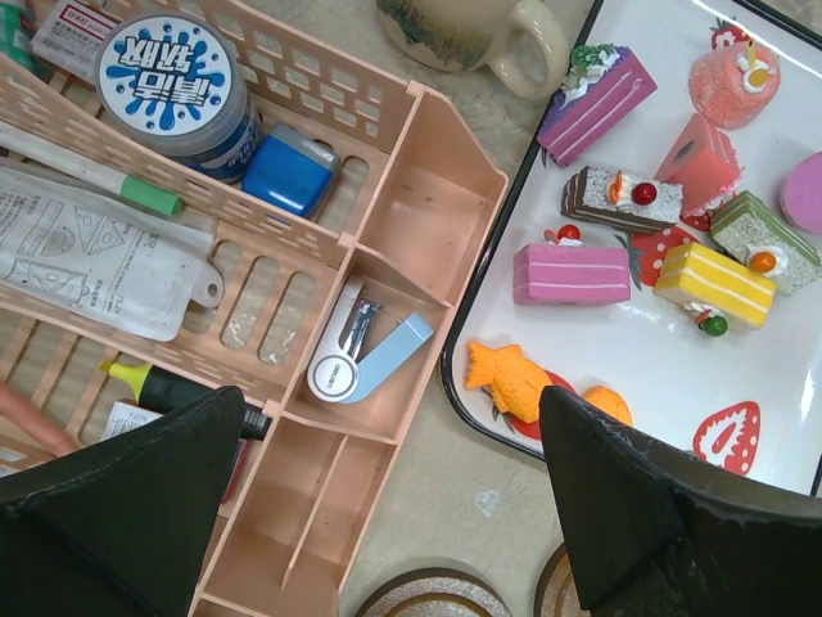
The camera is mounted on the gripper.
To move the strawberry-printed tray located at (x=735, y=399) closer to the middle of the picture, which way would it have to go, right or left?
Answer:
left
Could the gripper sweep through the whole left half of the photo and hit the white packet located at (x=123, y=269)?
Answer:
yes
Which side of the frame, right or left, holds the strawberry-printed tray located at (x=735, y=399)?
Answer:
right
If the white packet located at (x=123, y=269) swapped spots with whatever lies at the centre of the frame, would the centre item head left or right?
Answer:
left
